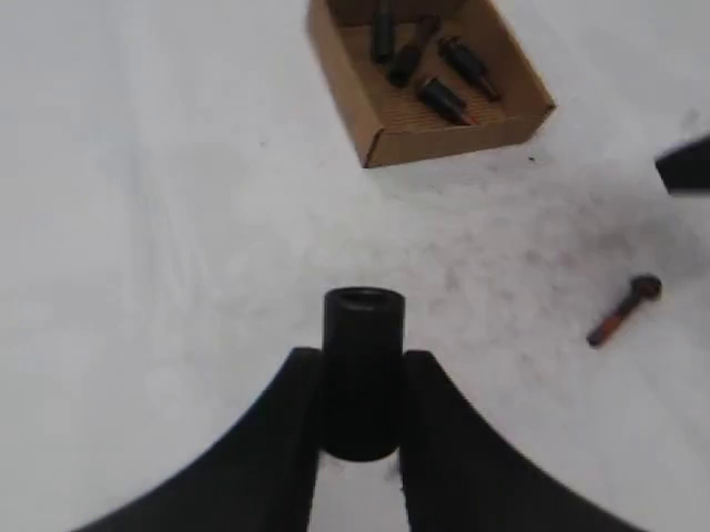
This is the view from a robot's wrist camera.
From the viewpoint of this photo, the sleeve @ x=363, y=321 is 10.6 cm away.
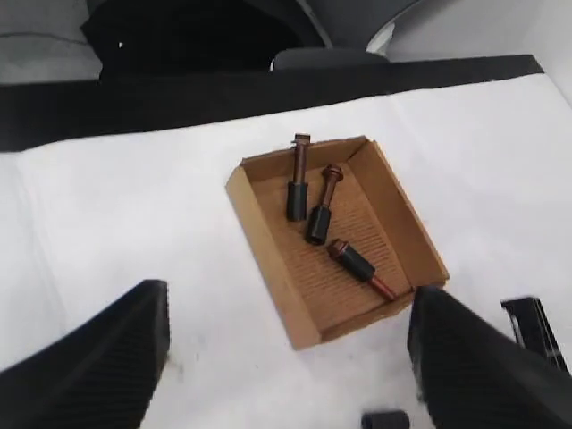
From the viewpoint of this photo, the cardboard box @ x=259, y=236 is 33.5 cm away.
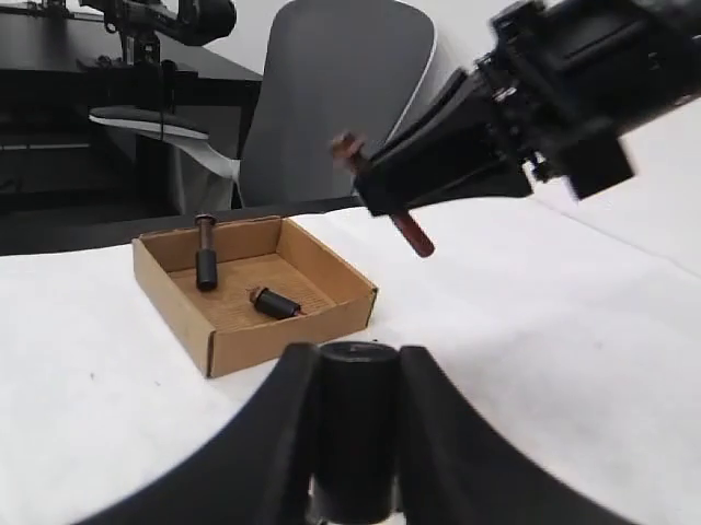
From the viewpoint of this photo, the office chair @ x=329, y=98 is 106.6 cm away.
